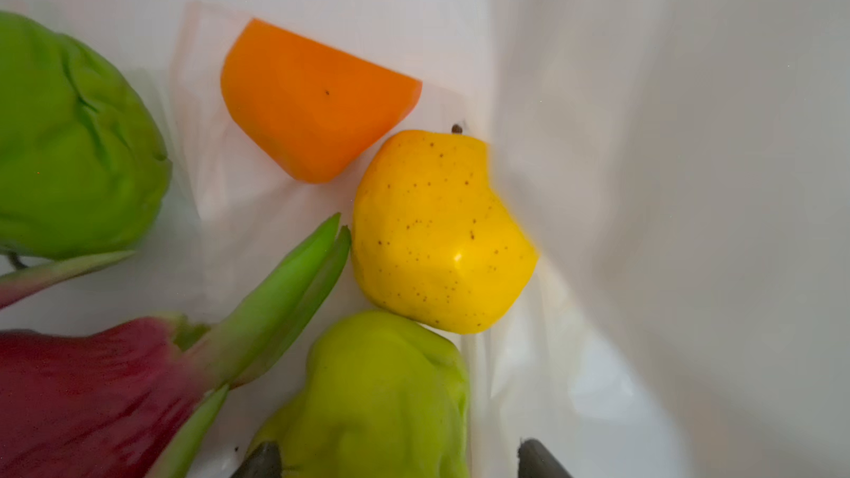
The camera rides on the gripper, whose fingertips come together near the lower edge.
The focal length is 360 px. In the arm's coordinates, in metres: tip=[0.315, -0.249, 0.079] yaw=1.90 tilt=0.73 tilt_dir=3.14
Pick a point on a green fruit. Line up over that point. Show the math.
Green fruit: pixel (376, 424)
Where the gripper would land: (389, 456)
Error right in the picture ≈ -0.003 m
Error up in the picture ≈ 0.009 m
Picture right, in the arm's axes = (cos(yaw), sin(yaw)) = (cos(1.90), sin(1.90)) = (-0.323, 0.946)
Picture up, in the arm's axes = (-sin(yaw), cos(yaw)) = (-0.946, -0.323)
Move = error right * picture right + error up * picture up = -0.003 * (-0.323, 0.946) + 0.009 * (-0.946, -0.323) = (-0.008, -0.006) m
Target = tip + move = (0.315, -0.249) + (-0.008, -0.006) = (0.307, -0.255) m
Length of the move = sqrt((-0.008)^2 + (-0.006)^2) = 0.010 m
Lined up already (within 0.02 m)? 0.010 < 0.02, so yes
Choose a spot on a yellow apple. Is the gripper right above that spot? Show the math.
Yellow apple: pixel (439, 232)
Where the gripper would land: (389, 456)
Error right in the picture ≈ 0.016 m
Error up in the picture ≈ 0.063 m
Picture right, in the arm's axes = (cos(yaw), sin(yaw)) = (cos(1.90), sin(1.90)) = (-0.323, 0.946)
Picture up, in the arm's axes = (-sin(yaw), cos(yaw)) = (-0.946, -0.323)
Move = error right * picture right + error up * picture up = 0.016 * (-0.323, 0.946) + 0.063 * (-0.946, -0.323) = (-0.065, -0.005) m
Target = tip + move = (0.315, -0.249) + (-0.065, -0.005) = (0.250, -0.254) m
Length of the move = sqrt((-0.065)^2 + (-0.005)^2) = 0.065 m
Lined up (within 0.02 m)? 0.065 >= 0.02, so no
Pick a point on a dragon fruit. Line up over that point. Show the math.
Dragon fruit: pixel (36, 447)
Where the gripper would land: (389, 456)
Error right in the picture ≈ -0.082 m
Error up in the picture ≈ 0.009 m
Picture right, in the arm's axes = (cos(yaw), sin(yaw)) = (cos(1.90), sin(1.90)) = (-0.323, 0.946)
Picture up, in the arm's axes = (-sin(yaw), cos(yaw)) = (-0.946, -0.323)
Move = error right * picture right + error up * picture up = -0.082 * (-0.323, 0.946) + 0.009 * (-0.946, -0.323) = (0.018, -0.080) m
Target = tip + move = (0.315, -0.249) + (0.018, -0.080) = (0.333, -0.329) m
Length of the move = sqrt(0.018^2 + (-0.080)^2) = 0.082 m
Lined up already (within 0.02 m)? 0.082 >= 0.02, so no
